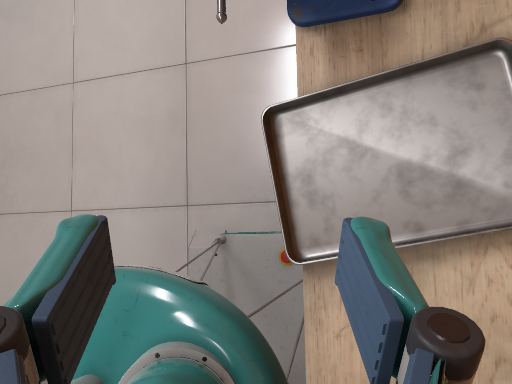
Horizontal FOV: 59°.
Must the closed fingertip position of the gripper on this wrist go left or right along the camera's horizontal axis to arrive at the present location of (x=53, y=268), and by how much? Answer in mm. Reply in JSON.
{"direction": "left", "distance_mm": 40}

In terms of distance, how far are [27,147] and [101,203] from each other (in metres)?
0.443

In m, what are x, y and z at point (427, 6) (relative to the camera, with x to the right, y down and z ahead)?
(0.181, -0.196, 0.481)

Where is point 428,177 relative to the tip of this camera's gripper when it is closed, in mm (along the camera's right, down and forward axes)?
(185, -37, 332)

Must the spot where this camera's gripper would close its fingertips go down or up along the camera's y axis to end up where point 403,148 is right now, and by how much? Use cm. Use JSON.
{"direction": "up", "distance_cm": 6.8}

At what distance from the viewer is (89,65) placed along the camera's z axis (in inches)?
69.42

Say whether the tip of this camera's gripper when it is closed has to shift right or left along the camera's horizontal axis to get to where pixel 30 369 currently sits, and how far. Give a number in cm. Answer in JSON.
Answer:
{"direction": "left", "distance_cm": 3.9}

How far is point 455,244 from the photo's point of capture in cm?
45.5

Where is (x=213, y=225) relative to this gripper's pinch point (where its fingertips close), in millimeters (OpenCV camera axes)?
(-133, 90, 1391)

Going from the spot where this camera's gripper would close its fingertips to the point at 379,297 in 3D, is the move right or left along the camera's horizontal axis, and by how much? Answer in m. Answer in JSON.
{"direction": "right", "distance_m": 0.038}

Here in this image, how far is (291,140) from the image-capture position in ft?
1.710

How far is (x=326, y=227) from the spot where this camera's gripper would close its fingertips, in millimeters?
376

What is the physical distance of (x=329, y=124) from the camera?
1.662 ft

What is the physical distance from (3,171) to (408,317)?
6.840 feet

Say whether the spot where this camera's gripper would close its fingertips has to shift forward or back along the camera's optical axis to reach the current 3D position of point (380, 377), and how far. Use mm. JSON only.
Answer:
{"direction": "back", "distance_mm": 26}

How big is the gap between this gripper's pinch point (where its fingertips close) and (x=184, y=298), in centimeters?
47.1

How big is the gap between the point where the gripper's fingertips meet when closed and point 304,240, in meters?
0.380

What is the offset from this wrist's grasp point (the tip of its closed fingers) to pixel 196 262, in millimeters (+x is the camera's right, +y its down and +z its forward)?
(-169, 189, 1231)

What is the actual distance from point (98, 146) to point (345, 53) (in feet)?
4.579

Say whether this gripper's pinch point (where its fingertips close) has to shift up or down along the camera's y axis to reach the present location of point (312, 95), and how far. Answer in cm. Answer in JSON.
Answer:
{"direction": "up", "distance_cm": 12.7}
